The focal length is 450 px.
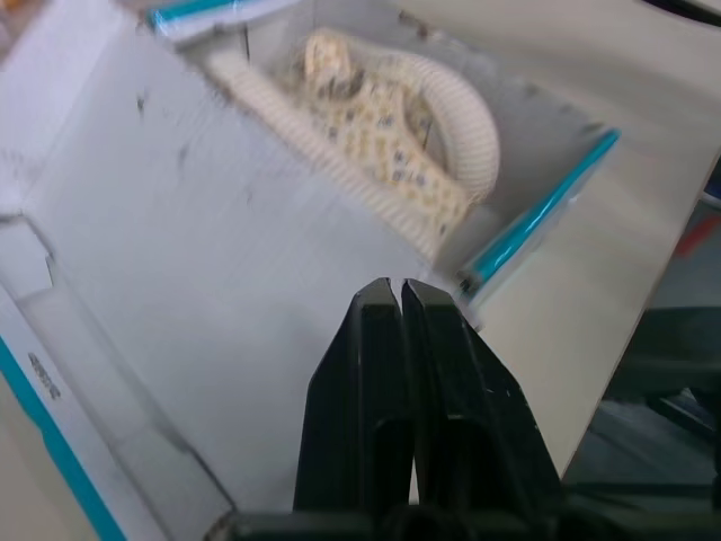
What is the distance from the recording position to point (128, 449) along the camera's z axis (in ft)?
0.593

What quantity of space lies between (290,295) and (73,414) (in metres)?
0.114

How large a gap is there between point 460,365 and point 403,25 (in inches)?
9.41

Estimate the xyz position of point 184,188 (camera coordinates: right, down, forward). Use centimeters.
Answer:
(-7.0, -3.3, 17.5)

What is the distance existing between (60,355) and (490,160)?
8.69 inches

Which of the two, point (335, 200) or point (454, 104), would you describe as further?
point (454, 104)

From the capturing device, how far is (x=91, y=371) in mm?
197

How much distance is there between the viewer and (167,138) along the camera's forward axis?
17.8 cm

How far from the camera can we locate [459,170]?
8.48 inches

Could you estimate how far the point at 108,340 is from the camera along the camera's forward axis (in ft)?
0.636

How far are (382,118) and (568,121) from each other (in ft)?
0.298

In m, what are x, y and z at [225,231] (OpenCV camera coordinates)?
(-0.051, -0.016, 0.168)

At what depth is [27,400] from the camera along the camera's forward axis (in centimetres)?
18.6

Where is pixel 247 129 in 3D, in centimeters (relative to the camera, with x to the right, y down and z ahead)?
(-4.1, -5.2, 16.1)

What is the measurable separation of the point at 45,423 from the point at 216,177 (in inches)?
4.97

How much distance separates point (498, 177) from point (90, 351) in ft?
0.725

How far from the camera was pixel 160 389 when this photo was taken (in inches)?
7.21

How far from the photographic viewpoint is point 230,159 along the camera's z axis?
16.3 cm

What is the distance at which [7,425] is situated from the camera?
179 millimetres

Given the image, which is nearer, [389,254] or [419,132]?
[389,254]

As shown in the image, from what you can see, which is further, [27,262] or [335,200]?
[27,262]
